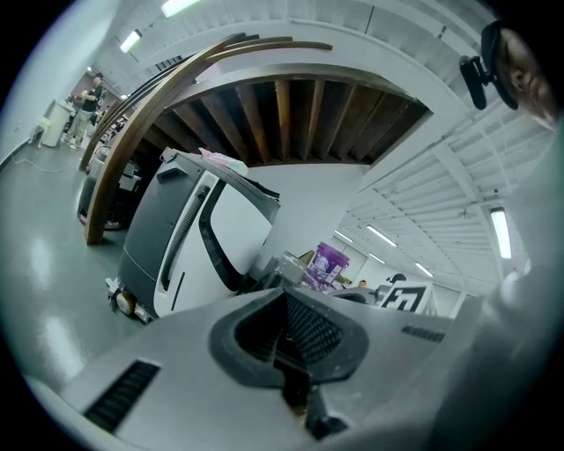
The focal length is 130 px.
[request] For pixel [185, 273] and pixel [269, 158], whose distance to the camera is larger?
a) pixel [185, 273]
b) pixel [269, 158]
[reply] b
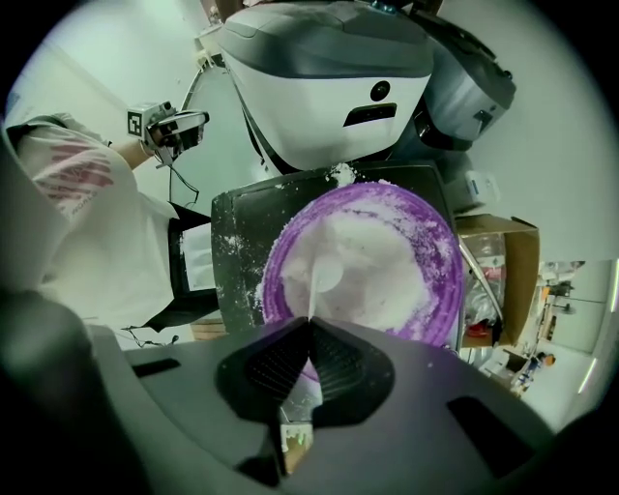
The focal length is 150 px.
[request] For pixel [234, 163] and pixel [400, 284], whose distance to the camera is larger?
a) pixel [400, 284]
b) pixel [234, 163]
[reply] b
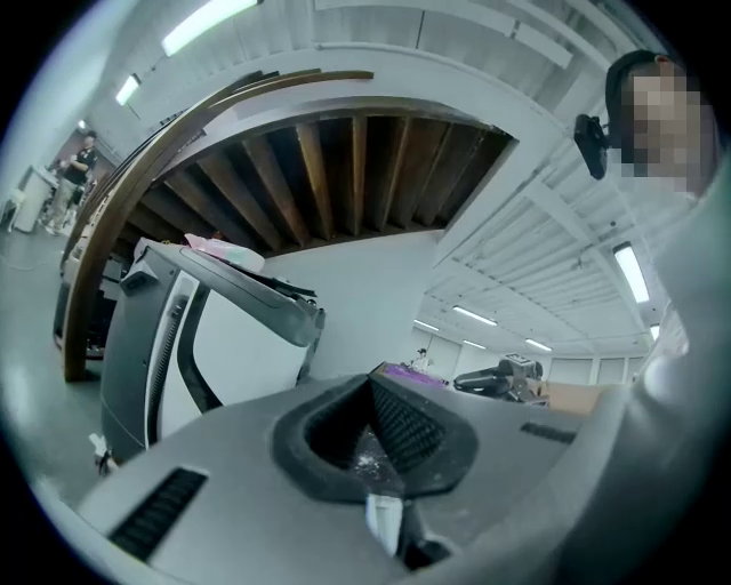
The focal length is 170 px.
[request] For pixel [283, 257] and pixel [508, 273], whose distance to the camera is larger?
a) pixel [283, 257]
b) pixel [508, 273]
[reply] b
